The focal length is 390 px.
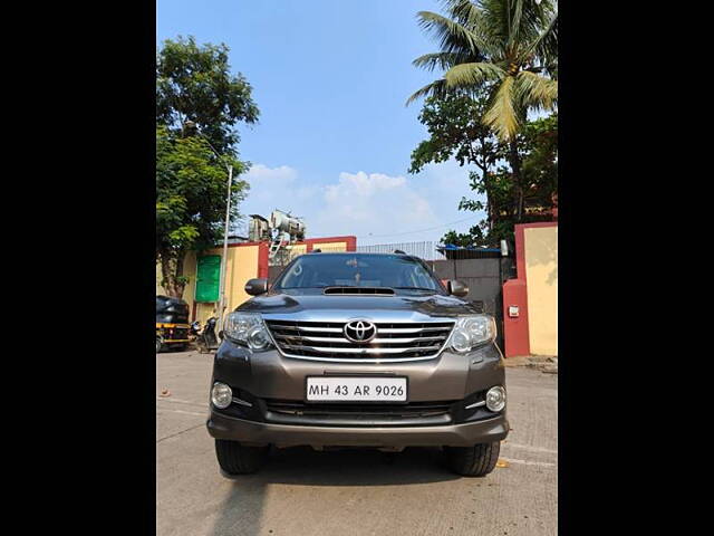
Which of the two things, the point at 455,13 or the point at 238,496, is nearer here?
the point at 238,496

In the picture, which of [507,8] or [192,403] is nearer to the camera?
[192,403]

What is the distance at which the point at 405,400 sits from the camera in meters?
1.98

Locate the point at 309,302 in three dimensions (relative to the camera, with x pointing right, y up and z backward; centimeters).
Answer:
(-29, -21, -233)

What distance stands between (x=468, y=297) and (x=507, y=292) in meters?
0.87

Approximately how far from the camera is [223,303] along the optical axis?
490 inches

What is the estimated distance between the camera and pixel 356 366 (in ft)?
6.54

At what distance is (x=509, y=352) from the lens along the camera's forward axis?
8.27m

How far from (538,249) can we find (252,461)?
7769 mm

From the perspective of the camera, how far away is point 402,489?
2.26m

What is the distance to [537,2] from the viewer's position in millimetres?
10453

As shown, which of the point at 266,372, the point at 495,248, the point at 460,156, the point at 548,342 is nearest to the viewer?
the point at 266,372

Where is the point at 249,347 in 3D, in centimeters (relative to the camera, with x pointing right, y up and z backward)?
(-59, -44, -213)

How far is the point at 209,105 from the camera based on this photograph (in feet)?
57.8

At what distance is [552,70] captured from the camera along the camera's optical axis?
10938mm

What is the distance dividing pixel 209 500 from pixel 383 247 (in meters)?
9.20

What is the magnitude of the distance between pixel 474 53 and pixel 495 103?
269cm

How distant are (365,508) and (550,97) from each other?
10.1 meters

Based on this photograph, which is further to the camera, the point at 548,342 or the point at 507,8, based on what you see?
the point at 507,8

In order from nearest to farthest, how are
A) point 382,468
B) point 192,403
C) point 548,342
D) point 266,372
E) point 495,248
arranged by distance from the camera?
point 266,372 < point 382,468 < point 192,403 < point 548,342 < point 495,248

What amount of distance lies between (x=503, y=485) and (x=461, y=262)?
7.14 metres

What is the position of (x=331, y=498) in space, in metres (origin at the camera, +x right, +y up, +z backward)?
(-0.14, -1.29, -2.16)

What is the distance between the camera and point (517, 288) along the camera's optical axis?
8.41 meters
